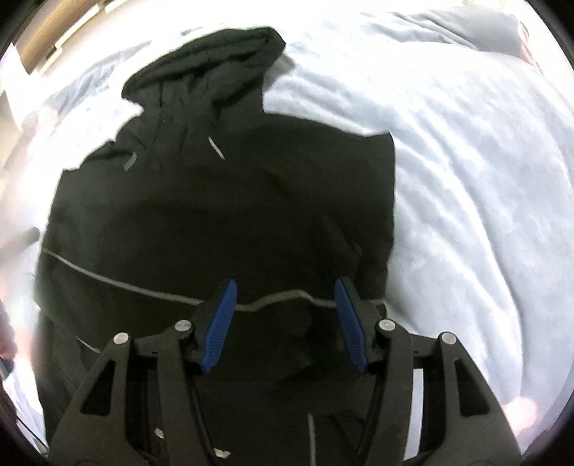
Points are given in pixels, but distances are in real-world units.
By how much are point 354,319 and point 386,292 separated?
3.26 inches

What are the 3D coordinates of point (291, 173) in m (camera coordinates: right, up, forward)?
(0.007, 0.047, 0.176)

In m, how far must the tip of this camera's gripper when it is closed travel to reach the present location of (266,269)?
0.029

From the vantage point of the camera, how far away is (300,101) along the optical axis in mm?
224

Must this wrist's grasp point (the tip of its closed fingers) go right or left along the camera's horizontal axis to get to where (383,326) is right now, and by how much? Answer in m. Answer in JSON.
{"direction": "right", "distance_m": 0.037}

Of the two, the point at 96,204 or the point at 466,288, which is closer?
the point at 466,288

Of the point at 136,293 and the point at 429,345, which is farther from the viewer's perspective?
the point at 136,293

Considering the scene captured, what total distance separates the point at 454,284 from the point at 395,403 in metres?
0.152

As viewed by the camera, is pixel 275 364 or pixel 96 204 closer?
pixel 275 364

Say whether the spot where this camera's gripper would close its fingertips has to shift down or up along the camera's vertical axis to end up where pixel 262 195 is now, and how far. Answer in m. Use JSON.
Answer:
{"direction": "up", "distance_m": 0.065}

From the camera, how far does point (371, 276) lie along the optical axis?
0.147 m

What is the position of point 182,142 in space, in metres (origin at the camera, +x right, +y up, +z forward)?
(-0.106, 0.093, 0.201)

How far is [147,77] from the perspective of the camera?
9.38 inches

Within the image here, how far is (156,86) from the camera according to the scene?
0.786 feet

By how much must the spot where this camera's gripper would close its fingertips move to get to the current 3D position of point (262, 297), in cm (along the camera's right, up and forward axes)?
(-1.5, -0.8, 1.2)

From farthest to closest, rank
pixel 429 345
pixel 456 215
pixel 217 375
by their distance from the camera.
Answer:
1. pixel 456 215
2. pixel 217 375
3. pixel 429 345

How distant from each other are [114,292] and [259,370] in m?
0.142

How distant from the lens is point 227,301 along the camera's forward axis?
0.313 ft

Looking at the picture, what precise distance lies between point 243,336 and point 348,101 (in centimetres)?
25.6

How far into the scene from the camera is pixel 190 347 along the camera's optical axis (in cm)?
6.7

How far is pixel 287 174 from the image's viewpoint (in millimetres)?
177

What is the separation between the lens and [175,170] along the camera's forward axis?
193mm

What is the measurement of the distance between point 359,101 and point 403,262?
18.4cm

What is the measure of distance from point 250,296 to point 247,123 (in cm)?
16.5

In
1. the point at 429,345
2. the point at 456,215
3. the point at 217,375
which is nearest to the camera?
the point at 429,345

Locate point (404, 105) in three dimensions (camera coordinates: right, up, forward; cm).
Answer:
(14.2, 14.8, 20.0)

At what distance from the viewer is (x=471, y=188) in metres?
0.160
